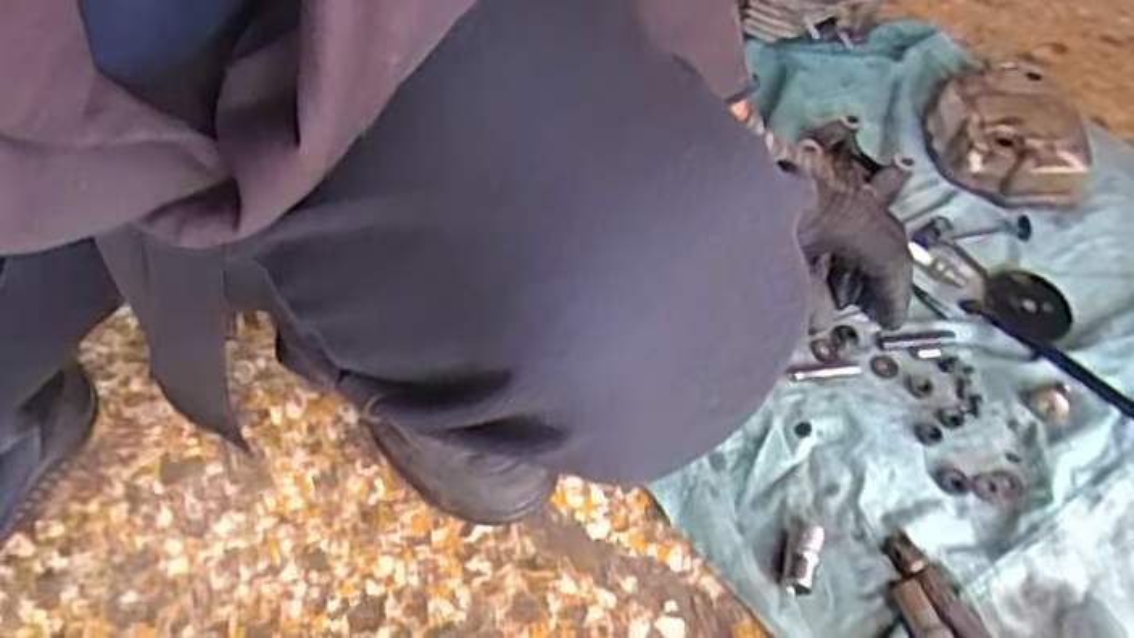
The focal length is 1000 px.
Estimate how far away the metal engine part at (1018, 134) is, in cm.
82.0
